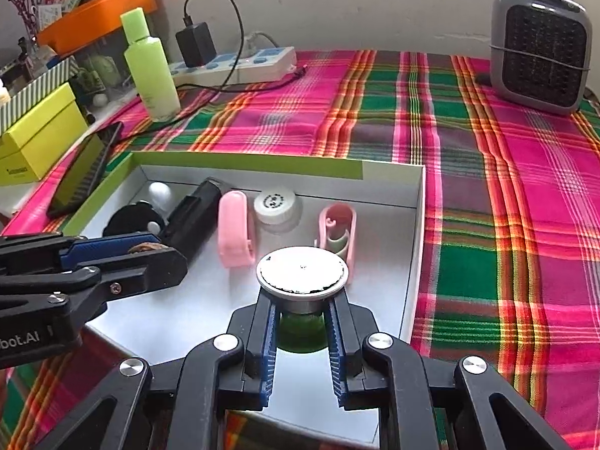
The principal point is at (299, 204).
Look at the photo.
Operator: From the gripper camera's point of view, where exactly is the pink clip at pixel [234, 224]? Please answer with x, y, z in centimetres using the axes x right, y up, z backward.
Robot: (-3.7, -1.1, -17.9)
